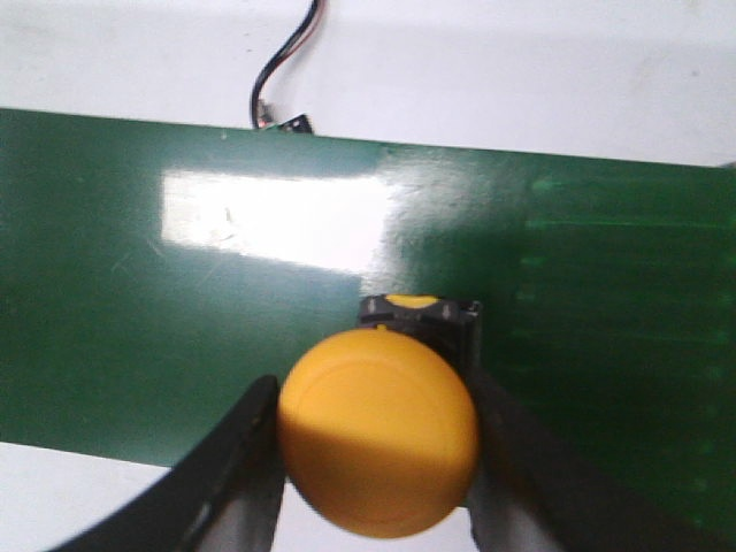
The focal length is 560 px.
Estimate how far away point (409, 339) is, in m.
0.108
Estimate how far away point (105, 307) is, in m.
0.250
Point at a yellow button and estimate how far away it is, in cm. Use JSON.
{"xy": [380, 424], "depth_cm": 9.8}
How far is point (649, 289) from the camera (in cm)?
22.1
